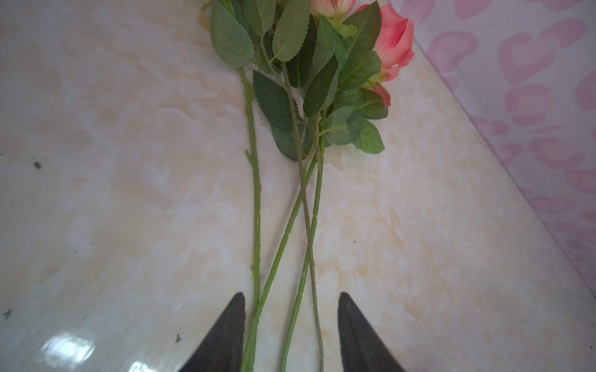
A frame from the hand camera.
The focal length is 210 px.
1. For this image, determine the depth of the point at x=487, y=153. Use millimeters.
About 357 mm.
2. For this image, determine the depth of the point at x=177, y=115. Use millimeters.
About 168 mm.
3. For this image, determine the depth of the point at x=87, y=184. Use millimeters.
About 142 mm.
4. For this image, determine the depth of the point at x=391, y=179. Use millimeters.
About 260 mm.
